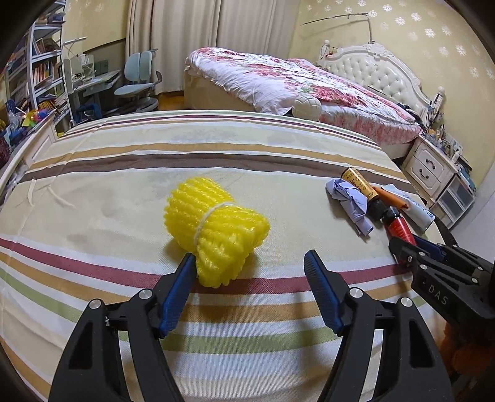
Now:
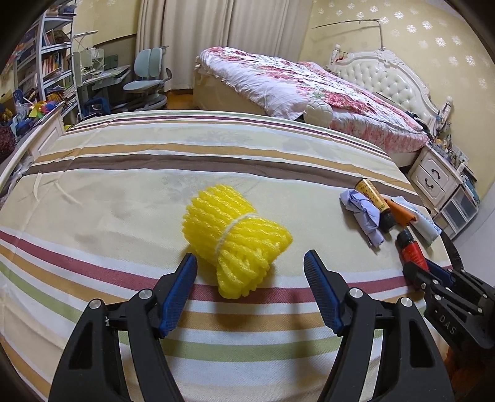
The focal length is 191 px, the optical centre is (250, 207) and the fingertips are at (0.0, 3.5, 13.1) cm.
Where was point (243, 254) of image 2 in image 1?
[219, 240]
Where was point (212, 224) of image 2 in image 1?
[190, 214]
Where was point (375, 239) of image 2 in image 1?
[363, 227]
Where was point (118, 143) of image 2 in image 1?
[108, 146]
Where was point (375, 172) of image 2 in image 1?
[364, 162]
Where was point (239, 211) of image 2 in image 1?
[217, 200]
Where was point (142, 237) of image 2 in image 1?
[130, 234]
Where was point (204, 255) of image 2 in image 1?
[186, 246]
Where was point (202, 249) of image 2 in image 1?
[183, 240]
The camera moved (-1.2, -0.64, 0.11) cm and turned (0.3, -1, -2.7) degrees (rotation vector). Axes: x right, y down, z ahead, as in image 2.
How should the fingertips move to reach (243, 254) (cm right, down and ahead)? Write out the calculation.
Same point in image 1: (219, 240)
Lens distortion: small
Without the rotation = (219, 240) rotated by (-0.3, 1, 2.7) degrees = (221, 240)
Shift in x = 221 − 243 = -22 px
Pixels from centre = 221 − 250 = -29 px
Depth = (focal length × move right − pixels from centre × move ahead) / shift = (191 × (-1.2) − (-29) × 0.11) / (-22) = (-229.2 − (-3.19)) / (-22) = -226.01 / (-22) = 10.3 cm
Right of the camera = (x − centre x) × depth / focal length = (243 − 250) × 10.3 / 191 = -0.4 cm
Down from the camera = (y − centre y) × depth / focal length = (254 − 207) × 10.3 / 191 = 2.5 cm
From the fingertips = (right, down, depth) − fingertips = (-0.4, 2.5, 10.3) − (0.0, 3.5, 13.1) = (-0.4, -1.0, -2.8) cm
Between the fingers? maybe
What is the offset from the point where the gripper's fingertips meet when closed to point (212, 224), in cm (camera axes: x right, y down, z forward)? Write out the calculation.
Same point in image 1: (190, 214)
Lens distortion: too large to triangulate
Depth ≈ 11.2 cm
Right of the camera = (x − centre x) × depth / focal length = (212 − 250) × 11.2 / 191 = -2.2 cm
Down from the camera = (y − centre y) × depth / focal length = (224 − 207) × 11.2 / 191 = 1.0 cm
From the fingertips = (right, down, depth) − fingertips = (-2.2, 1.0, 11.2) − (0.0, 3.5, 13.1) = (-2.2, -2.5, -1.9) cm
Between the fingers? no
